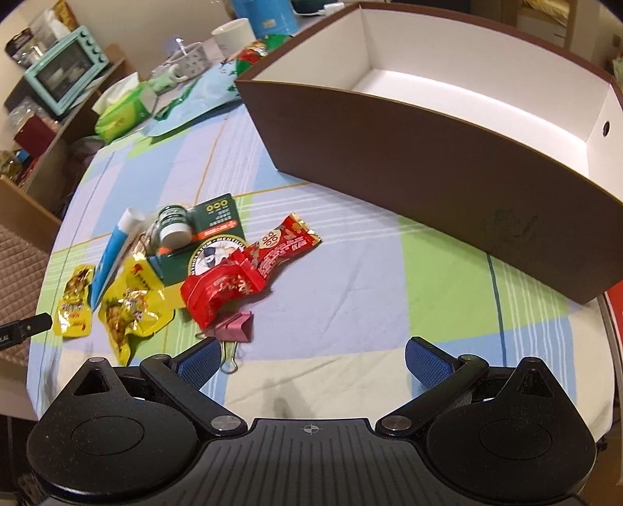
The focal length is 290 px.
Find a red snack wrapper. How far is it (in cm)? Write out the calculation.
Pixel: (243, 273)
Opposite edges: (188, 308), (306, 226)
Size in the image = sqrt((306 - 188)^2 + (308 - 226)^2) = 144 px
Actual size ≈ 12.7 cm
Distance = focal length * actual size / size in the image = 290 * 12.7 / 144 = 25.6 cm
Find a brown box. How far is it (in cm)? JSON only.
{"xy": [466, 125], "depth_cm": 12.8}
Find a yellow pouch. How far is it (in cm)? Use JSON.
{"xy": [72, 317], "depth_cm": 29.3}
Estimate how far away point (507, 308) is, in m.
0.19
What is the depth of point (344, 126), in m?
0.19
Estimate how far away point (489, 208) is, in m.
0.17
